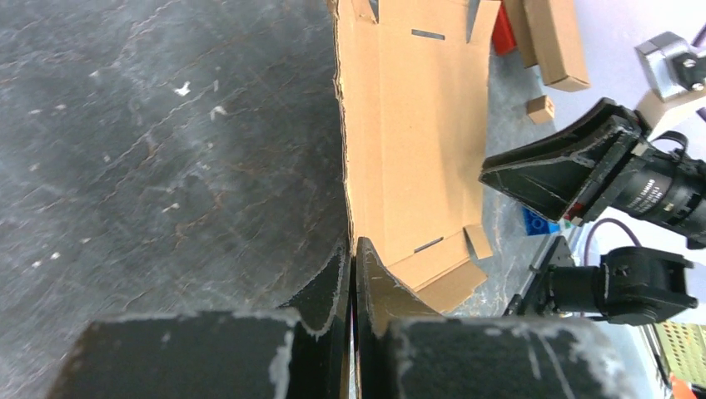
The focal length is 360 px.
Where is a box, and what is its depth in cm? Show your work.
Position in the image: (540, 105)
Opposite edges: (528, 114), (554, 105)
Span in the image = √((554 − 528)² + (114 − 105)²) = 28 px
Real span ≈ 4.2 cm
Distance from the camera = focal length × real span ÷ span in the image = 360 × 4.2 ÷ 28 = 54.0 cm
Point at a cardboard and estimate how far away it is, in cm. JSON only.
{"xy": [413, 70], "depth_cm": 27.5}
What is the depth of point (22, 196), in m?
0.171
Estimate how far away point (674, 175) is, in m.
0.282
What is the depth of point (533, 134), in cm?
58.5
